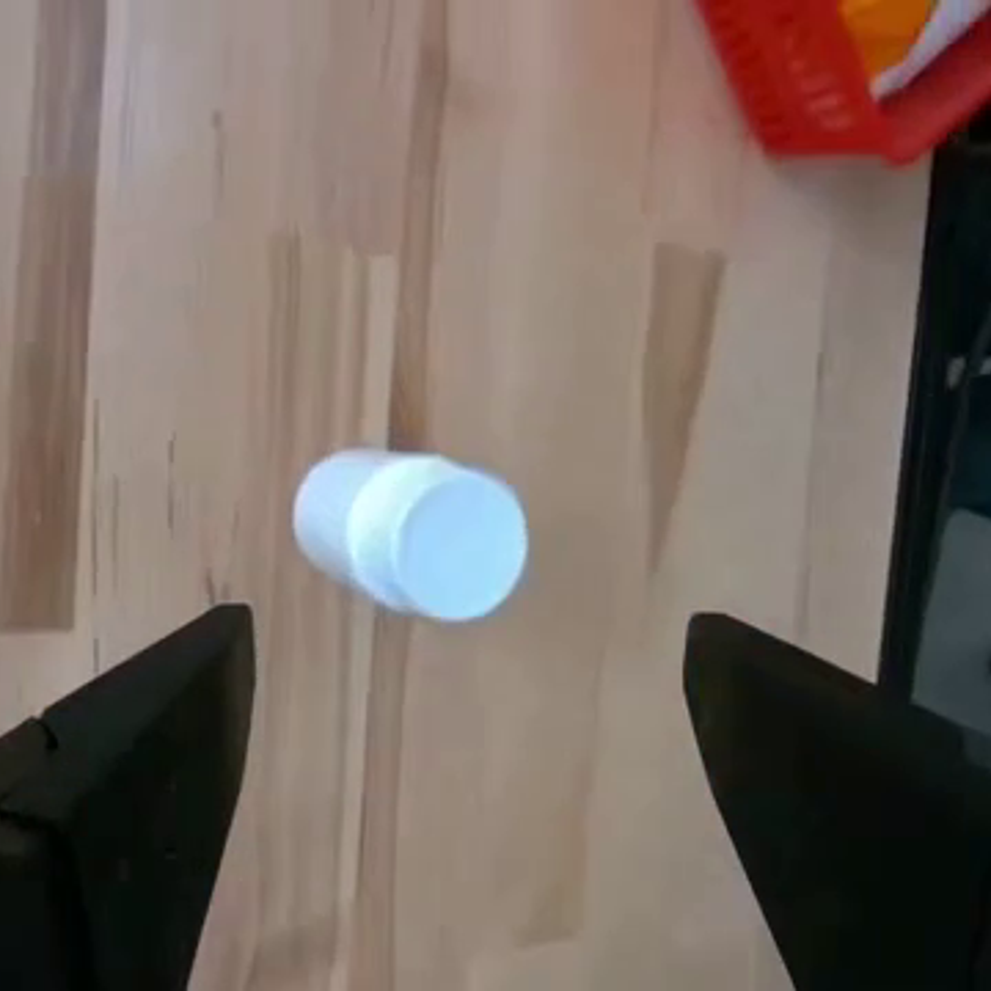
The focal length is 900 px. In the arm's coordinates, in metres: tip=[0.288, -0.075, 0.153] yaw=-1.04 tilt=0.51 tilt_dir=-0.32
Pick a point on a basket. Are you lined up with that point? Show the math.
Basket: pixel (791, 56)
Spot straight below the gripper: (226, 560)
Error right in the image ≈ 0.169 m
Error up in the image ≈ 0.156 m
Image right, in the arm's axes = (cos(yaw), sin(yaw)) = (cos(-1.04), sin(-1.04)) = (0.506, -0.862)
Image up, in the arm's axes = (-sin(yaw), cos(yaw)) = (0.862, 0.506)
Move = error right × image right + error up × image up = 0.169 × (0.506, -0.862) + 0.156 × (0.862, 0.506) = (0.220, -0.067) m
Target = tip + move = (0.288, -0.075) + (0.220, -0.067) = (0.508, -0.142) m
Length of the move = √(0.220² + (-0.067)²) = 0.230 m
Lined up (within 0.02 m)? 0.230 ≥ 0.02, so no
